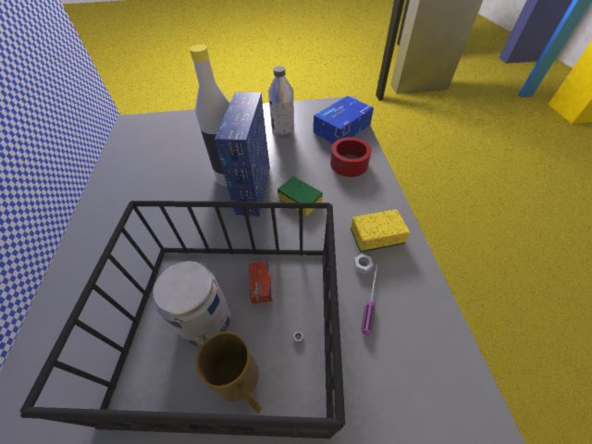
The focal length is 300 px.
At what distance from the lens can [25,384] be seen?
46.4 centimetres

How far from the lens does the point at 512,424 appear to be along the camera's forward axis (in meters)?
0.42

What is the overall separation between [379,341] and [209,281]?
11.61 inches

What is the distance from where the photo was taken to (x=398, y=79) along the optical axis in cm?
220.7

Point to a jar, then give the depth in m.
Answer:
(191, 302), 0.404 m

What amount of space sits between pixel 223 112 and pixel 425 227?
119.7 centimetres

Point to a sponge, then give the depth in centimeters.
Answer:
(379, 230), 58.8 centimeters

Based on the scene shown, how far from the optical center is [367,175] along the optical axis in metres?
0.75

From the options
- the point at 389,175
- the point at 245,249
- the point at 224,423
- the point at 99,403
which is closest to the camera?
the point at 224,423

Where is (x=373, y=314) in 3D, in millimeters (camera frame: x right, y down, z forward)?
(132, 159, 509)

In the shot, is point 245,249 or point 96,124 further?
point 96,124

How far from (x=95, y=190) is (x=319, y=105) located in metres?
0.68

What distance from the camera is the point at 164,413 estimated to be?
30.7 centimetres

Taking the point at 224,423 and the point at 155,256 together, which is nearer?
the point at 224,423

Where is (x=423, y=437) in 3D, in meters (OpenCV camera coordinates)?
(0.177, 0.299, 0.412)

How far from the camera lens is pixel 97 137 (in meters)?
0.82

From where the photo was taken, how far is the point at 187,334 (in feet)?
1.47

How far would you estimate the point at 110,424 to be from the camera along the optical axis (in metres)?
0.38

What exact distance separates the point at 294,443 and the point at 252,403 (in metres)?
0.10

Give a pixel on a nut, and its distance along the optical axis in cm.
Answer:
[365,260], 58.3 cm
